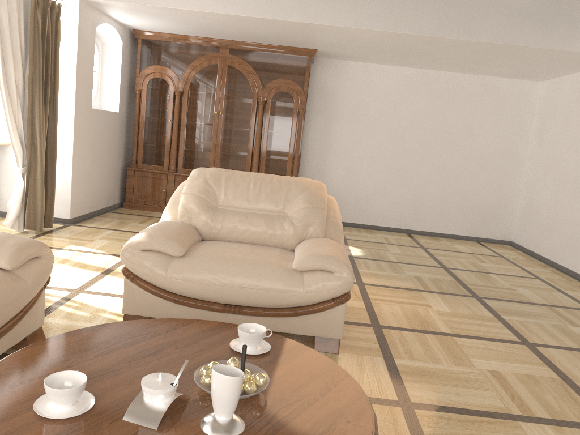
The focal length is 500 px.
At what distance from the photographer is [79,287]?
135 inches

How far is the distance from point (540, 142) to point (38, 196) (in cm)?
608

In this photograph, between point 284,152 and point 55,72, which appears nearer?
point 55,72

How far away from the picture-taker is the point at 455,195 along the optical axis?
7153 mm

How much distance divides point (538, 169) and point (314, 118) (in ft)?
10.1

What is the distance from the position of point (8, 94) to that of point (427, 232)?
5439 millimetres

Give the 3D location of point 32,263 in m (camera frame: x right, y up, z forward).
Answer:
(-1.21, -0.21, 2.35)

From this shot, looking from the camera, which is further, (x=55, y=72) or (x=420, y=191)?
(x=420, y=191)

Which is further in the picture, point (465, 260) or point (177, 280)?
point (465, 260)

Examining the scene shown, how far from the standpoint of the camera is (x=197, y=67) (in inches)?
254

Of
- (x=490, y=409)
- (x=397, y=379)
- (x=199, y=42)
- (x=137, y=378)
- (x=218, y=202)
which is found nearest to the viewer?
(x=137, y=378)

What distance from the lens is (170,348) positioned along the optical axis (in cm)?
175

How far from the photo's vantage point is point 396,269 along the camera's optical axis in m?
4.98

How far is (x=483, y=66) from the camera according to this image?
623 centimetres

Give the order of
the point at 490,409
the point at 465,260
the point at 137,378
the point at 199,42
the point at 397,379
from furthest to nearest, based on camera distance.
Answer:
1. the point at 199,42
2. the point at 465,260
3. the point at 397,379
4. the point at 490,409
5. the point at 137,378

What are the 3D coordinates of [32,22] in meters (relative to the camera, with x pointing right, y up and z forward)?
(-2.27, 1.71, 4.41)

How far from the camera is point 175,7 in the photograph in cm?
498

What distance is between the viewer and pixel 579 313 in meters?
4.15

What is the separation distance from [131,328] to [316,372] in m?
0.72

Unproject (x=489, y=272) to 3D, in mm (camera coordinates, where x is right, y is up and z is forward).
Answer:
(2116, -579, 5324)

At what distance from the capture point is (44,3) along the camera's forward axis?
4548 mm

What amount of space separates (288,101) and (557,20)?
10.2 ft

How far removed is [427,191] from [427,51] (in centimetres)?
215
